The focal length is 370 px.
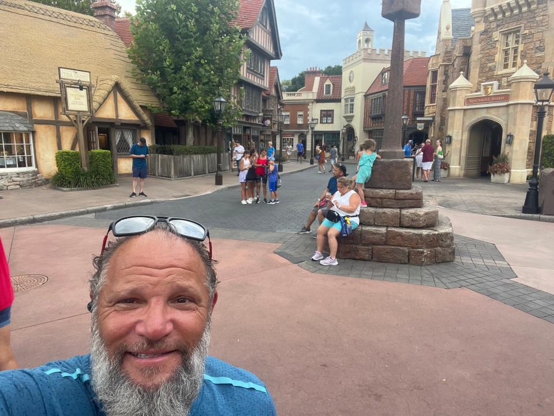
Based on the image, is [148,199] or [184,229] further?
[148,199]

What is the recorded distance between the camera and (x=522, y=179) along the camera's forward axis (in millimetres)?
18328

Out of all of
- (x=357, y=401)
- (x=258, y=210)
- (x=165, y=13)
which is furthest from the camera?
(x=165, y=13)

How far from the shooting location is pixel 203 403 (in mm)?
1252

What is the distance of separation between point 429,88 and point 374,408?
3229cm

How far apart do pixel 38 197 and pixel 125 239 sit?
12.2 meters

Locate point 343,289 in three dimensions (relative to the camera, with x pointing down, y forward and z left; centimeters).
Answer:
(110, 494, -89)

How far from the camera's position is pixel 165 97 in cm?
1759

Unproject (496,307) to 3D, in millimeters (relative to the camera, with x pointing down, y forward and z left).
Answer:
(1190, 4391, -2634)

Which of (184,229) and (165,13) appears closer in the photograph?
(184,229)

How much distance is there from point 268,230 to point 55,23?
1569 centimetres

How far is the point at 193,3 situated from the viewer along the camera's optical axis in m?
16.6

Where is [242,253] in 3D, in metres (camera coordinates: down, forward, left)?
(0.81, 6.49, 0.61)

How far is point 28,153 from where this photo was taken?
13664 millimetres

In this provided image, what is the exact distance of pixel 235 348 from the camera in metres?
3.46

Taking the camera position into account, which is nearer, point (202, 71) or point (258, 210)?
point (258, 210)

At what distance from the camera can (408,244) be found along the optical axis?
600 cm

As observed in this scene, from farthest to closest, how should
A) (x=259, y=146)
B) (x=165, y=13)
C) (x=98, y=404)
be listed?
(x=259, y=146) → (x=165, y=13) → (x=98, y=404)

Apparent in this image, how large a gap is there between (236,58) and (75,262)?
15022mm

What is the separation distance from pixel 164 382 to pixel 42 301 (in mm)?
4147

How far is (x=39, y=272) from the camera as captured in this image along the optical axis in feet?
17.7

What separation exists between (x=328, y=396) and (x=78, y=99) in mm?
13665

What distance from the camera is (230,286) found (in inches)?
195
